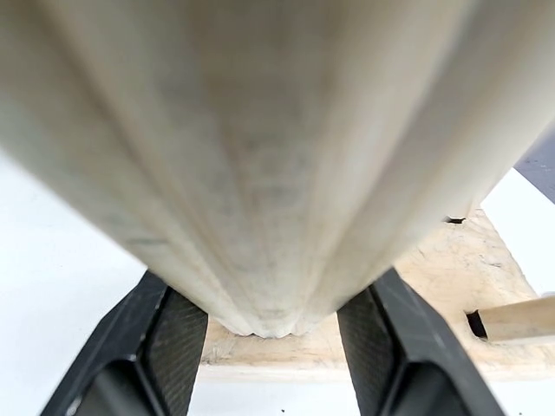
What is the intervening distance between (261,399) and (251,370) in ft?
0.037

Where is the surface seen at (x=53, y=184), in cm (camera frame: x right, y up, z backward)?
(-3.6, 0.7, -4.3)

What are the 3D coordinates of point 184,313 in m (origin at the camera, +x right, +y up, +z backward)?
(-0.024, -0.023, -0.069)

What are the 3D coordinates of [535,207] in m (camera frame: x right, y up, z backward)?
(0.237, 0.016, -0.237)

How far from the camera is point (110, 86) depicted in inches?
1.31

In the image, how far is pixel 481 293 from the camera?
0.154m

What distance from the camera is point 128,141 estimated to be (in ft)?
0.123

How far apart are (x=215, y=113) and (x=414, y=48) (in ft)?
0.083

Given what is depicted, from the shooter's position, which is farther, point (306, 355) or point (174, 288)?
point (306, 355)

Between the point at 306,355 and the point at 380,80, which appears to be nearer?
the point at 380,80

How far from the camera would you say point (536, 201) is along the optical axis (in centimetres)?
24.4

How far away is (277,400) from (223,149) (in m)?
0.104

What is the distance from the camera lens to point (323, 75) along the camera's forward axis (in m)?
0.032

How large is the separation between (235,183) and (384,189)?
25mm

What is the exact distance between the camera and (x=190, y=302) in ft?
0.240

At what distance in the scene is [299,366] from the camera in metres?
0.106

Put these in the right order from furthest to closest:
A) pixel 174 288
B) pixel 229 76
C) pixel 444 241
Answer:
pixel 444 241, pixel 174 288, pixel 229 76

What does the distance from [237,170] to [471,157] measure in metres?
0.037

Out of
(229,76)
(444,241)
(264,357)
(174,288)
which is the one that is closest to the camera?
(229,76)

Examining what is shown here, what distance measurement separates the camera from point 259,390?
0.105 meters

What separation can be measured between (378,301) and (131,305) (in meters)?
0.058

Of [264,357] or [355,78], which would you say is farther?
[264,357]

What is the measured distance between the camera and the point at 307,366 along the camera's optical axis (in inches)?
4.19
